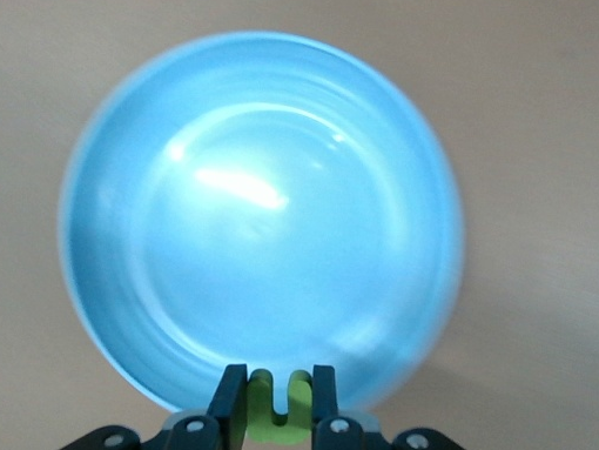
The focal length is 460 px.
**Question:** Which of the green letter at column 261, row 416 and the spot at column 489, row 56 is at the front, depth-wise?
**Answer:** The green letter at column 261, row 416.

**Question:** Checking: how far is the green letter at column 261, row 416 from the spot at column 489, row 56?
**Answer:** ~210 millimetres.

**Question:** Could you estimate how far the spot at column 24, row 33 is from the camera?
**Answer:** ~265 millimetres.

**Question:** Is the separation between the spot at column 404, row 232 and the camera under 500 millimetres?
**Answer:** Yes.

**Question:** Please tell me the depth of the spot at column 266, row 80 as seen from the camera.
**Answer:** ~236 millimetres.

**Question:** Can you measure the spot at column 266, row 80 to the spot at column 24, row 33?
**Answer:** ~148 millimetres.

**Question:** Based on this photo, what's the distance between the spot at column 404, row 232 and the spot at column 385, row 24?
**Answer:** ~112 millimetres.

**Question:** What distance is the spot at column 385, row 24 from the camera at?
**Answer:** ~245 millimetres.

